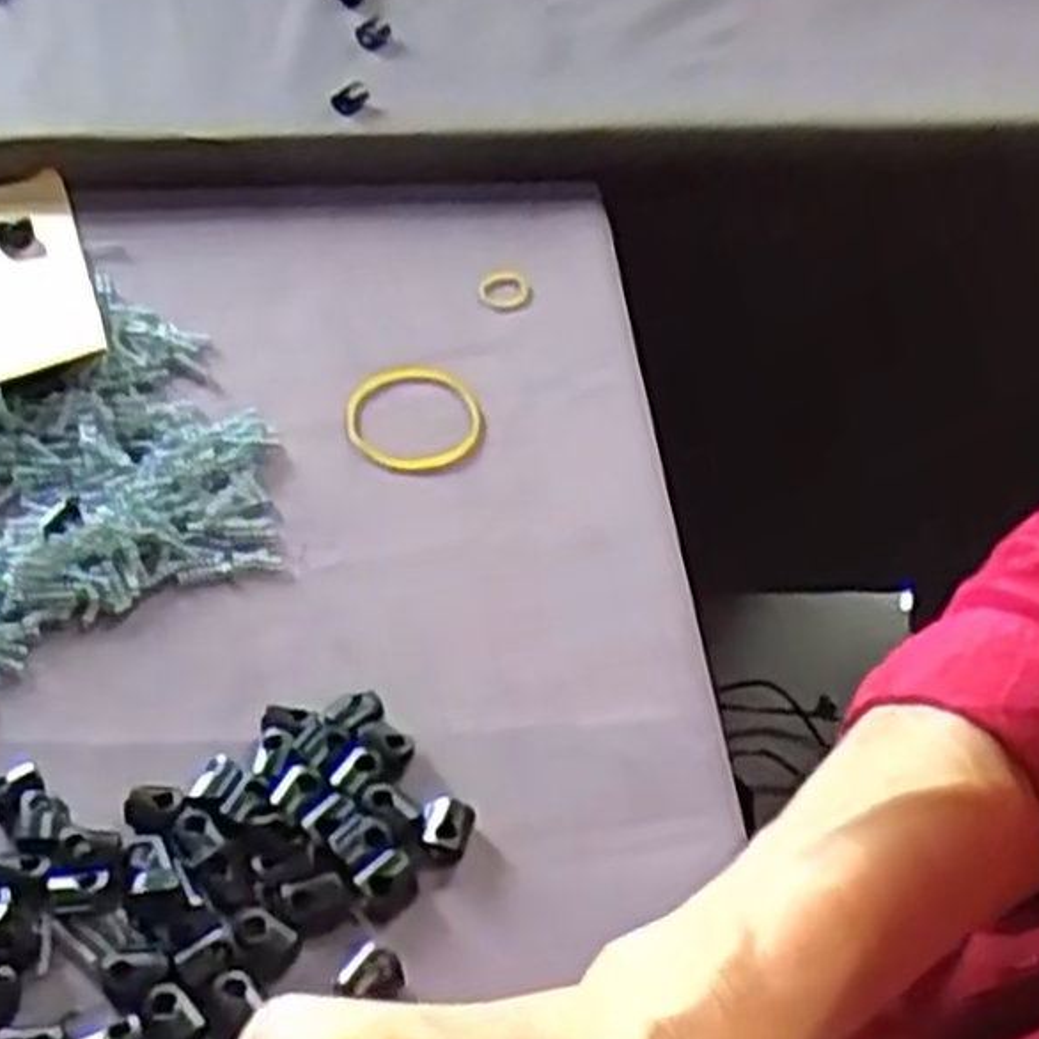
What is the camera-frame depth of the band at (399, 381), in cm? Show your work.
Opposite edges: (343, 420), (485, 420)
Actual size across the view ≈ 4.7 cm
Apparent size = 485 - 343 = 142 px
Focal length ≈ 1400 px
Distance = focal length · actual size / apparent size = 1400 · 4.7 / 142 = 46.3 cm
